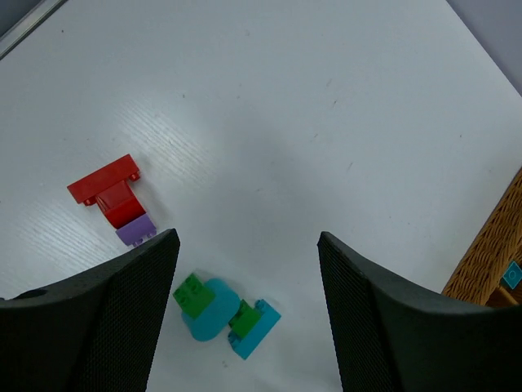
I wonder which is closer to the gripper fingertips, the red lego at column 106, row 188 or the teal-blue lego at column 243, row 346. Tell me briefly.
Answer:
The red lego — that one's closer.
How far must I push the gripper forward so the fingertips line up with the wicker tray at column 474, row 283? Report lengths in inches. Tell me briefly.
Answer:
4.4 inches from the fingertips.
What's the horizontal offset of the wicker tray from the tool tip in this view? Report lengths in inches. Tell me briefly.
Answer:
It comes to 12.1 inches right.
